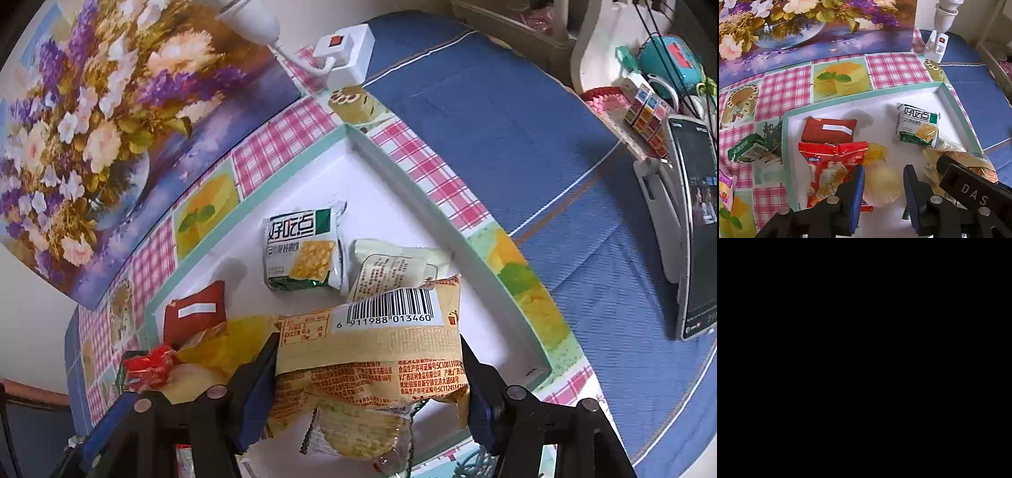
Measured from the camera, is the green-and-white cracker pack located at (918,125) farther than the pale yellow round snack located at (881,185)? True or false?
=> true
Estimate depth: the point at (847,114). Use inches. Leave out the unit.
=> 10.7
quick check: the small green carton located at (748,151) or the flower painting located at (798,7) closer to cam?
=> small green carton
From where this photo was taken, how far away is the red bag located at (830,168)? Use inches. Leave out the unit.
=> 5.5
